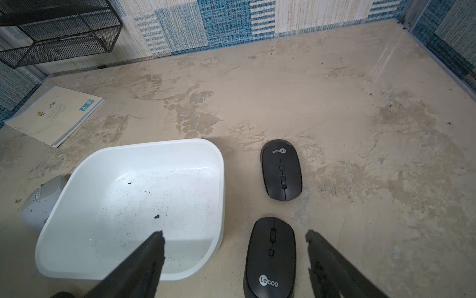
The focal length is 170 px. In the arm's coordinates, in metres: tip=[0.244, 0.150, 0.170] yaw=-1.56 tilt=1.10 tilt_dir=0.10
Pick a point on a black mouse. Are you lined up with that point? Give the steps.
Black mouse: pixel (270, 257)
Spot straight below the gripper: (254, 261)
Offset right in the picture ≈ 0.019 m
Offset up in the picture ≈ 0.004 m
Picture right, in the arm's axes = (cos(yaw), sin(yaw)) = (cos(-1.56), sin(-1.56)) = (0.011, -1.000)
Picture up, in the arm's axes = (-sin(yaw), cos(yaw)) = (1.000, 0.011)
Move = offset right × picture right + offset up × picture up = 0.019 × (0.011, -1.000) + 0.004 × (1.000, 0.011) = (0.004, -0.019) m
Goal = tip + move = (0.244, 0.150) + (0.004, -0.019) = (0.248, 0.131) m
Distance to move = √(0.004² + (-0.019)²) = 0.019 m
Lined up (within 0.02 m)? 0.019 < 0.02, so yes
